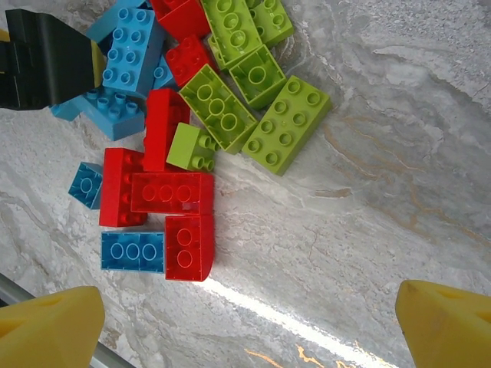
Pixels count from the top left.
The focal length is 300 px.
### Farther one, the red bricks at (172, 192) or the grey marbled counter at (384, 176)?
the red bricks

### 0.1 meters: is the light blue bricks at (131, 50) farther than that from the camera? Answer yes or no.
yes

